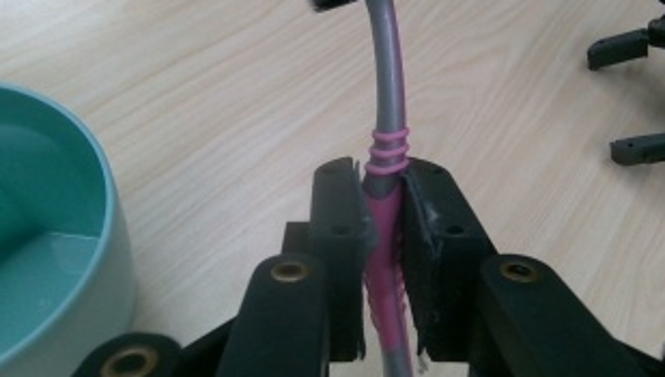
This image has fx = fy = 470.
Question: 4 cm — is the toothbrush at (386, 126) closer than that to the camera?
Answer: No

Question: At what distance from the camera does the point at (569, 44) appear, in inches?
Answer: 14.5 in

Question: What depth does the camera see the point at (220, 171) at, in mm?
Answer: 249 mm

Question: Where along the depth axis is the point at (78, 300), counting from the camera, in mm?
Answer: 116 mm

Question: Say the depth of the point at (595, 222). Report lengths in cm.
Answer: 29.5 cm

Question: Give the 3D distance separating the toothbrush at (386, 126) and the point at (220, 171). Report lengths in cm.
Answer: 17.0 cm

